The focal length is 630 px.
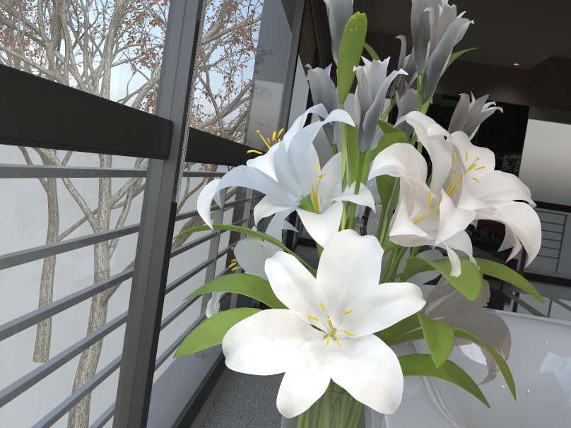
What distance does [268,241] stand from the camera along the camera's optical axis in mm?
792

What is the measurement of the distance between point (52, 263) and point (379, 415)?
13.9m

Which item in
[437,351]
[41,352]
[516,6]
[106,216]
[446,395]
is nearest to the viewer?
[437,351]

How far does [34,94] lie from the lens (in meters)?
0.82

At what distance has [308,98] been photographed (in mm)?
4104

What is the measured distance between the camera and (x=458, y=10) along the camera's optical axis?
399cm

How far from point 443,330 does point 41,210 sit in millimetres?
1461

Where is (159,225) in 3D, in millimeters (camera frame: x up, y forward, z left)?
(-28, 1514, 303)

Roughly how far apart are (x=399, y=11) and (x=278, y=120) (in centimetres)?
191

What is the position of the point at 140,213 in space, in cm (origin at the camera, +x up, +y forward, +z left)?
(0, 185, 43)

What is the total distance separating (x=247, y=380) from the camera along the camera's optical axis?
296cm

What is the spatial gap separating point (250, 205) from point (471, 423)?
8.65 ft

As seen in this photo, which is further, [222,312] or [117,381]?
[117,381]

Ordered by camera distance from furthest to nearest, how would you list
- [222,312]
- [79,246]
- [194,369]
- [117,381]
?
[194,369] → [79,246] → [117,381] → [222,312]

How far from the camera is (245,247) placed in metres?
0.85

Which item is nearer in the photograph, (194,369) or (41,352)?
(194,369)

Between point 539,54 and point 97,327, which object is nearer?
point 539,54

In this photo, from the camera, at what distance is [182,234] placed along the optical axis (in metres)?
0.80

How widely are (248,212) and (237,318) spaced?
13.3 feet

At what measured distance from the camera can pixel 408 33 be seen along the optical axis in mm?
4026

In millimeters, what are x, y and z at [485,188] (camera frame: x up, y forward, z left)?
(31, 776, -250)

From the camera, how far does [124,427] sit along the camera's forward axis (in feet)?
8.38

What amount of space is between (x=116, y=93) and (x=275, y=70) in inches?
136
